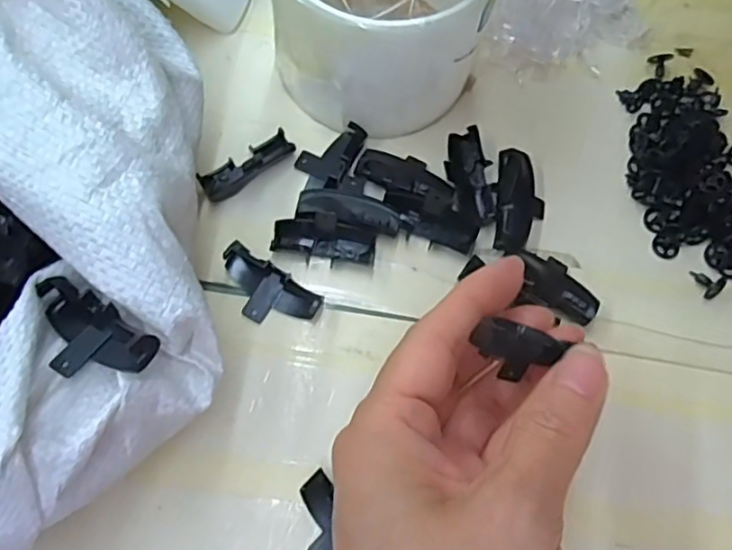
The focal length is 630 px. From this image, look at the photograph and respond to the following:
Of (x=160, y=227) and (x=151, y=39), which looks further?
(x=151, y=39)

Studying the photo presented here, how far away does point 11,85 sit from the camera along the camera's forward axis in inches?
7.17

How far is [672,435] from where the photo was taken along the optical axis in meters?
0.240

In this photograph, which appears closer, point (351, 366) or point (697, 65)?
point (351, 366)

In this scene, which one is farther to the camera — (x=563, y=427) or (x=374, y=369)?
(x=374, y=369)

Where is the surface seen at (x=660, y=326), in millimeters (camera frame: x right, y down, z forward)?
(117, 20, 255)

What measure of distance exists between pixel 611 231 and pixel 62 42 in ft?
0.722

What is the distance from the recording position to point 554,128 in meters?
0.281

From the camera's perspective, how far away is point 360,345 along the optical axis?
0.810 ft

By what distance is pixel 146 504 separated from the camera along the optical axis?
224 millimetres

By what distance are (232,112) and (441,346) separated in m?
0.149

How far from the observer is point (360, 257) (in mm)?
253

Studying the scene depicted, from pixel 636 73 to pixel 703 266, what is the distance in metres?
0.096

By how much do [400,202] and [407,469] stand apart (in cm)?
12.2

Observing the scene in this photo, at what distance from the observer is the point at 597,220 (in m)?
0.269

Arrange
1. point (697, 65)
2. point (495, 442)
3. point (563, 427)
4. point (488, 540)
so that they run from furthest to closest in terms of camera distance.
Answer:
point (697, 65) → point (495, 442) → point (563, 427) → point (488, 540)

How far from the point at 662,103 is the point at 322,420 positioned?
0.204m

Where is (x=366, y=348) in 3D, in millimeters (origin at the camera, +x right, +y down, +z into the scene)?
(0, 29, 246)

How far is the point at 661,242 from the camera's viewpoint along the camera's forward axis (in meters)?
0.265

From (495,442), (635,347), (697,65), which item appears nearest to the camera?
(495,442)

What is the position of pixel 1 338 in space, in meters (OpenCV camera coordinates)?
(-0.101, 0.018, 0.173)

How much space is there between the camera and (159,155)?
203mm
